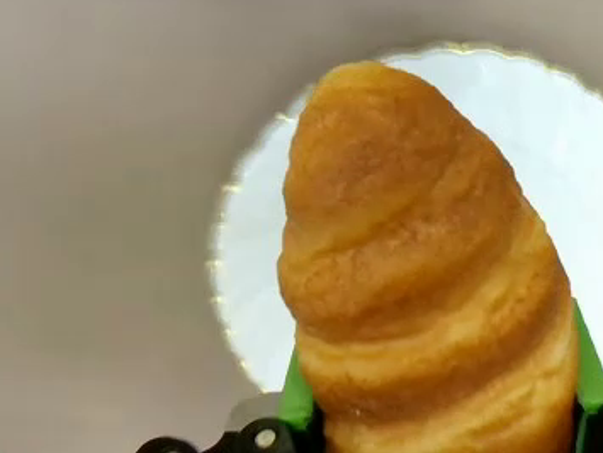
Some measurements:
The spot at pixel x=544, y=202 vs the spot at pixel x=417, y=452, which is nearer the lens? -> The spot at pixel x=417, y=452
Let me know the depth of the spot at pixel x=169, y=365. In centimetres, please. A rough figure will do. -> 33 cm
Along the viewing direction, how far away is the spot at pixel x=46, y=124 (centimetres)? A rough figure will do. -> 28 cm
